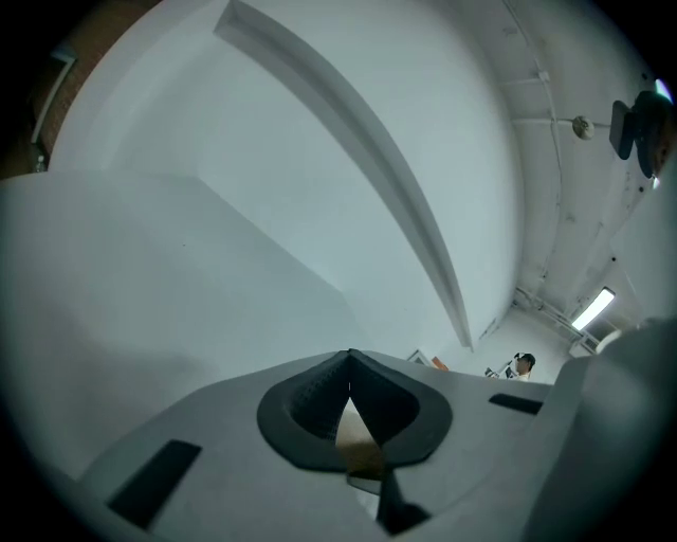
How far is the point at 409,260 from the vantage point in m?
1.165

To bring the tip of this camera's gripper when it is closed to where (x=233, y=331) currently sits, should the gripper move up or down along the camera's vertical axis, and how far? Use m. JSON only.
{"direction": "down", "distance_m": 0.054}

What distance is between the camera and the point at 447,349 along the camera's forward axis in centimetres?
246.0

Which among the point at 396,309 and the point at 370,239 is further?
the point at 396,309

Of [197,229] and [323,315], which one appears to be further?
[323,315]

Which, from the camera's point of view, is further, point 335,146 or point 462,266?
point 462,266

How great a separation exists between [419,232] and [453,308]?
4.389 feet

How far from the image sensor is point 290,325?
1.284 ft

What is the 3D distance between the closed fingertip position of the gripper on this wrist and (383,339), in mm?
1576

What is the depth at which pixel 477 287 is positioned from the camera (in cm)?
151.6

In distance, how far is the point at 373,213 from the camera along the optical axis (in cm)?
90.5

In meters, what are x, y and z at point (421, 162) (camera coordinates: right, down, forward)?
(0.409, -0.576, 0.704)

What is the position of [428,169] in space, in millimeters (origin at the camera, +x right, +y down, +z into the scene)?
(466, -558, 735)

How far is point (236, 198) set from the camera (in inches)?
25.11

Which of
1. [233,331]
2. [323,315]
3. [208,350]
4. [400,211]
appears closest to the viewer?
[208,350]

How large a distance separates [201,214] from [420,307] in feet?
5.662

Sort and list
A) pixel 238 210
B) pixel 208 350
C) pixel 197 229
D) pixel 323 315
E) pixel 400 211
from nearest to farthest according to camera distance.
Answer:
pixel 208 350 → pixel 197 229 → pixel 323 315 → pixel 238 210 → pixel 400 211

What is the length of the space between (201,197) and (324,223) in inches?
22.97

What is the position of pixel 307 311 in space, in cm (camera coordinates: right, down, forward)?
(-12.3, 13.6, 51.9)

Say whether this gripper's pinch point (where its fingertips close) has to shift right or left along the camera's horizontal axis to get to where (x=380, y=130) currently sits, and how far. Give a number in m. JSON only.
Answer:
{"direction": "right", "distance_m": 0.162}

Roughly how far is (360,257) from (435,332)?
5.533ft

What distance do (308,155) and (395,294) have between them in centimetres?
113.0

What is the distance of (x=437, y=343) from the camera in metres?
2.101

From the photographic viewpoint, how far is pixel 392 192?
2.906 ft

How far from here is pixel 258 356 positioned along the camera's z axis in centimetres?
24.6

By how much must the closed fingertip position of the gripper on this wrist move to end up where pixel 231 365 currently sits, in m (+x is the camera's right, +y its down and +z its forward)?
(-0.178, 0.089, 0.081)

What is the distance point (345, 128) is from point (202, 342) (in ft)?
3.199
